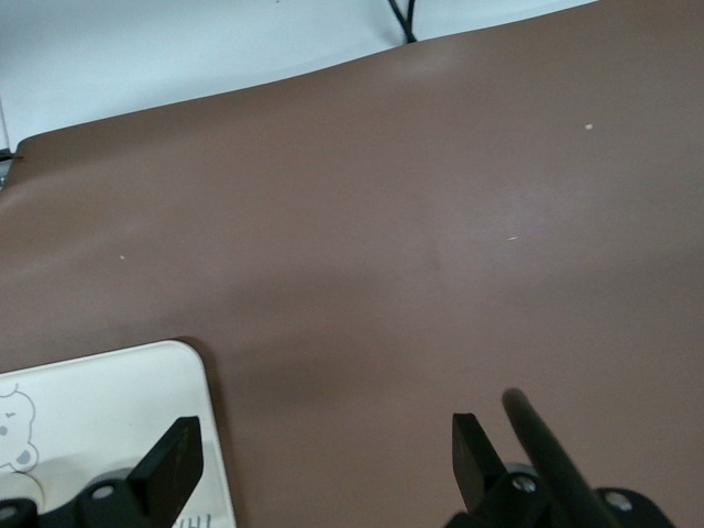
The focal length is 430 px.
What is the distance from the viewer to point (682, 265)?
15.23 inches

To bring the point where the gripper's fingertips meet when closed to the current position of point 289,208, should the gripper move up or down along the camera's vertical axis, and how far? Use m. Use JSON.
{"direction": "up", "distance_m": 0.115}

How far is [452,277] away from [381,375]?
115 mm

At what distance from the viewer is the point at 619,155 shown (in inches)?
15.41

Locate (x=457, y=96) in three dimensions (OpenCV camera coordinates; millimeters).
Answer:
(97, -161, 402)

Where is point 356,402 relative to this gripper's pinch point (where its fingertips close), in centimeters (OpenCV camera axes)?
(1.3, 7.0, 24.1)

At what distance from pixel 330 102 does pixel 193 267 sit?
20.9cm

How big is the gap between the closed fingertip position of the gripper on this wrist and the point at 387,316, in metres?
0.244

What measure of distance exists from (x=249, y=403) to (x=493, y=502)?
350mm

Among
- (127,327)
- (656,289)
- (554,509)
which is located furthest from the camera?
(127,327)

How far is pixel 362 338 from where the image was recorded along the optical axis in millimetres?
405

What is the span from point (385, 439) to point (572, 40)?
416 millimetres

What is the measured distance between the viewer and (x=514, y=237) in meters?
0.397

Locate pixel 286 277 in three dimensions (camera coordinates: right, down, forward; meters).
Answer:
(-0.066, 0.012, 0.410)

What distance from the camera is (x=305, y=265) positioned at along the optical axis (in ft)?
1.343

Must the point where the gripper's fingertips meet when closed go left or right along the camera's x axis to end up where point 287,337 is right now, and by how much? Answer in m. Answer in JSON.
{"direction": "left", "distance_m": 0.054}

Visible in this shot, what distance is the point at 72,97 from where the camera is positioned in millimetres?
429

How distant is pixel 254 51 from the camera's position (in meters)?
0.417

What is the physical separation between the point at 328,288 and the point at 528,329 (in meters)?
0.191

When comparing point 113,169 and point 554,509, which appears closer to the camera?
point 554,509

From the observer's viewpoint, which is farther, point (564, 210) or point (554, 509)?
point (564, 210)

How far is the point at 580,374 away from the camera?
0.392 metres

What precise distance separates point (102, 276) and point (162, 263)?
0.063 meters

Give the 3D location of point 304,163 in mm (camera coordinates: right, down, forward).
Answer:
(-49, -99, 410)

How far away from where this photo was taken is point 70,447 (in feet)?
1.376

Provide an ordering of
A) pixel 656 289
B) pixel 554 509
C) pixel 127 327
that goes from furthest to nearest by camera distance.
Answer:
pixel 127 327, pixel 656 289, pixel 554 509
